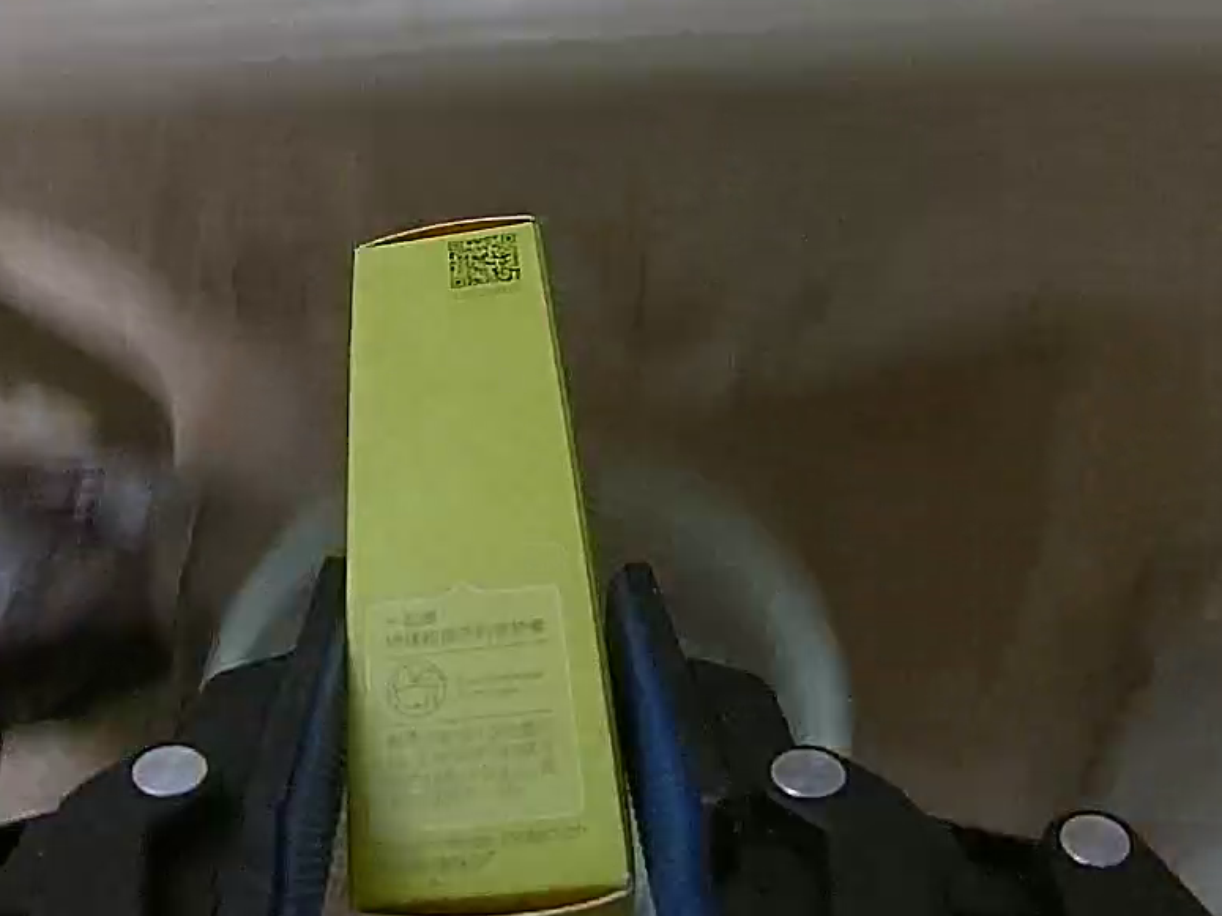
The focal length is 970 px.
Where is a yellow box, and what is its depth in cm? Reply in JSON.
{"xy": [486, 763], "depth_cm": 9.2}
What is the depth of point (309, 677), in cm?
9.4
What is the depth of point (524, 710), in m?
0.096
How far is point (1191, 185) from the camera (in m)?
0.182
